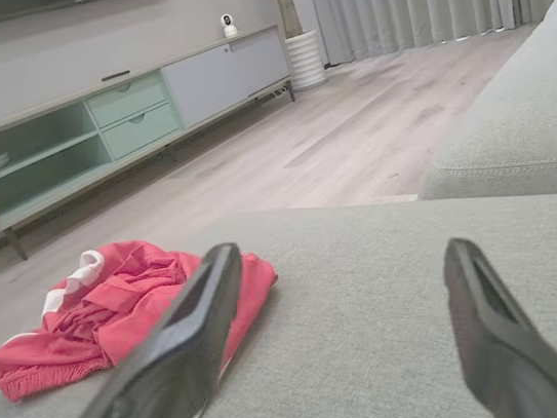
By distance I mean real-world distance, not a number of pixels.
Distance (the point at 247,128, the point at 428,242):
2.7 metres
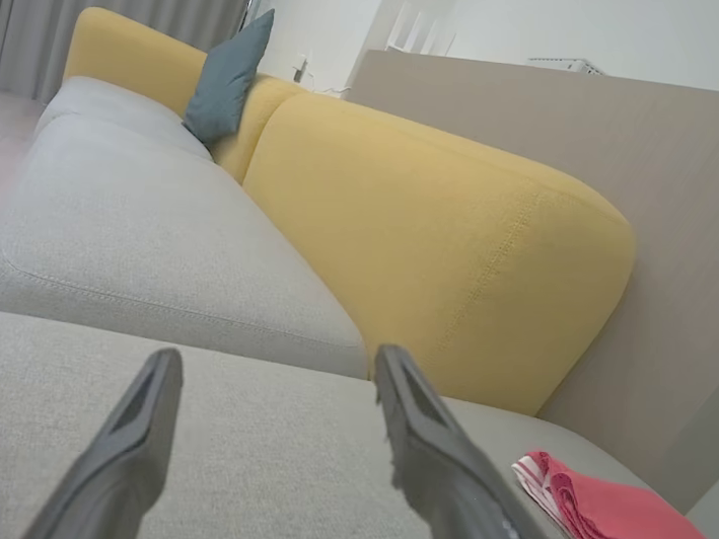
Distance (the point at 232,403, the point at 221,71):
1.8 metres
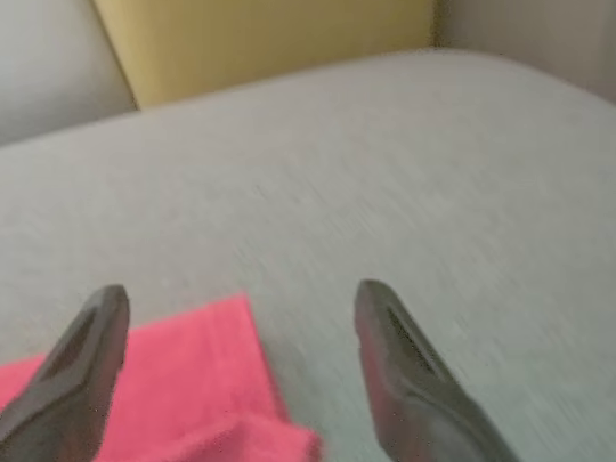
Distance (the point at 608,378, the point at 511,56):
0.4 metres
